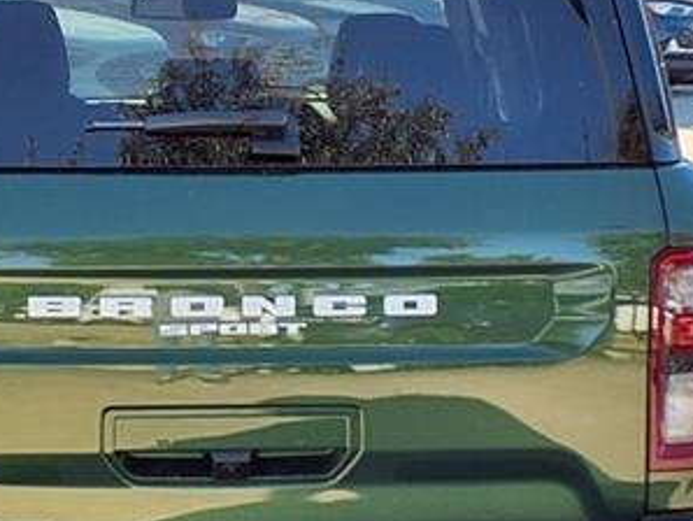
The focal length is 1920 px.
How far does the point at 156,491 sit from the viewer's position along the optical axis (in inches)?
115

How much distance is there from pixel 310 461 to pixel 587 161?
2.13 ft

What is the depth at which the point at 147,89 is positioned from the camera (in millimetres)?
3240

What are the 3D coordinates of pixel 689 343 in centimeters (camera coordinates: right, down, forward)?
(53, 13, 304)

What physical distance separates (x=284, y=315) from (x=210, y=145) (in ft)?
1.06

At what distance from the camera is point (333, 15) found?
340 centimetres

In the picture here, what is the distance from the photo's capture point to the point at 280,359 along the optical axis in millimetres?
2921

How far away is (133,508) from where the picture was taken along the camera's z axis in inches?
115

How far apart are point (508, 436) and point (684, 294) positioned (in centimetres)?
35

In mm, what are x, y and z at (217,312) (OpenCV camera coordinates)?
(-196, 79, 2910)

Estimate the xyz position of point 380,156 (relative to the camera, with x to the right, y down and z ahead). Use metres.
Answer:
(0.05, -0.16, 3.06)

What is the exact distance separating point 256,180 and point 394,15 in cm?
47

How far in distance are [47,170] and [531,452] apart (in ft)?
2.85

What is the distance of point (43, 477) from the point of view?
2912 millimetres

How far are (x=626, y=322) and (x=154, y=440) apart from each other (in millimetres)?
750

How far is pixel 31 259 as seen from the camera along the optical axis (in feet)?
9.45

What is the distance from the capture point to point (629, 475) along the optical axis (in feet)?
9.93

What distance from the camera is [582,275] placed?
298 cm
